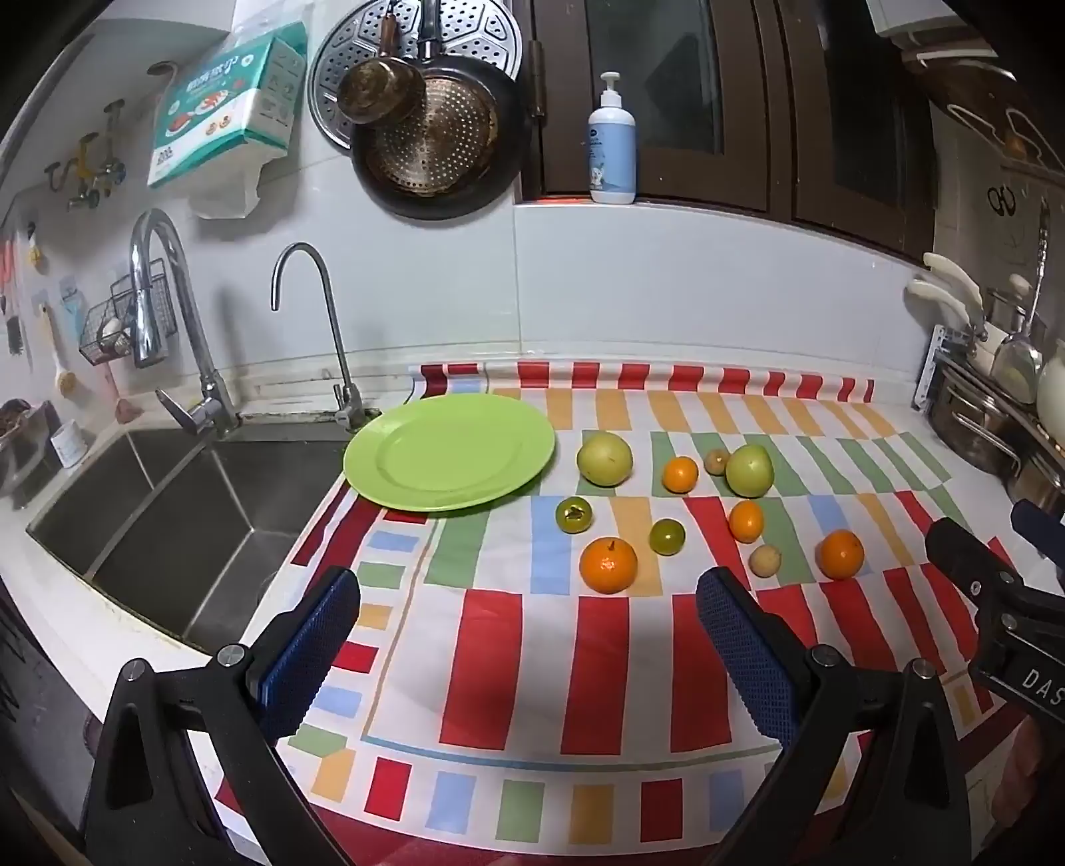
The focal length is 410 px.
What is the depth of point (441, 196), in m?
0.407
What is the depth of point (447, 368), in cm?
54.7
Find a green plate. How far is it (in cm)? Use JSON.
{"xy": [445, 452], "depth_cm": 42.5}
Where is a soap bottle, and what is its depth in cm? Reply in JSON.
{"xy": [612, 127], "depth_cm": 37.3}
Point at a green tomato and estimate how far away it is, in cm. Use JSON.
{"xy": [574, 512], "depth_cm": 31.8}
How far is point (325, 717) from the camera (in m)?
0.194
